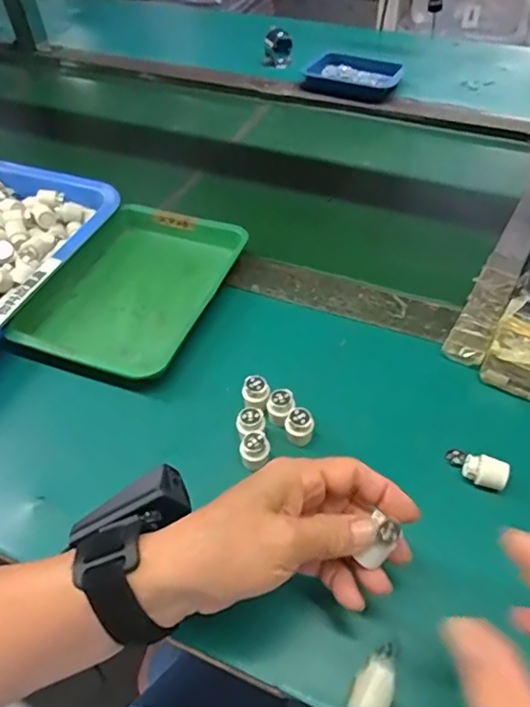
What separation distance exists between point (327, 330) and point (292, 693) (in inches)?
11.42

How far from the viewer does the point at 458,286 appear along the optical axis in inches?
23.52

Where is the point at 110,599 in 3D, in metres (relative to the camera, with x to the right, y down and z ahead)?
(-0.075, 0.120, 0.254)

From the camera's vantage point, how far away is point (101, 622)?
260 mm

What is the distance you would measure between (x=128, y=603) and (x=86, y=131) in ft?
2.52

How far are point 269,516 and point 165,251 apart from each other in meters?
0.38

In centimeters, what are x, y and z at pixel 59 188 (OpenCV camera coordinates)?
(-23.8, -19.1, 60.4)

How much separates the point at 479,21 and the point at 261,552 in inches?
93.11

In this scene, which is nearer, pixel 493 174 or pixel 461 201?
pixel 461 201

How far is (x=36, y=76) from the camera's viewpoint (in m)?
1.00

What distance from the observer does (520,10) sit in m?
2.02

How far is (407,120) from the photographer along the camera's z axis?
2.623ft

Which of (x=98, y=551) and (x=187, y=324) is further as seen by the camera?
(x=187, y=324)

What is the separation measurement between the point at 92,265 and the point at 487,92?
69.4 centimetres

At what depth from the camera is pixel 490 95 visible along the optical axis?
0.83 meters

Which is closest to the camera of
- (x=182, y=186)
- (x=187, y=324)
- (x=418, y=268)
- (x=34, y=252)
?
(x=187, y=324)

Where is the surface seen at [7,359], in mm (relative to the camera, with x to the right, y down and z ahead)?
(-231, 5, 469)

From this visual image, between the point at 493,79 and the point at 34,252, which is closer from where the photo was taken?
the point at 34,252

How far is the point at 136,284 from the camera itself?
1.752 feet

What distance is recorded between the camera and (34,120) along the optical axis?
2.905 ft

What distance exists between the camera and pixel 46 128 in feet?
2.77

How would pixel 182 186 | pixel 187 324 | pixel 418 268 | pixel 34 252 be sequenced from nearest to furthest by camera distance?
pixel 187 324 → pixel 34 252 → pixel 418 268 → pixel 182 186

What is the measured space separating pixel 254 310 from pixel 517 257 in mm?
277
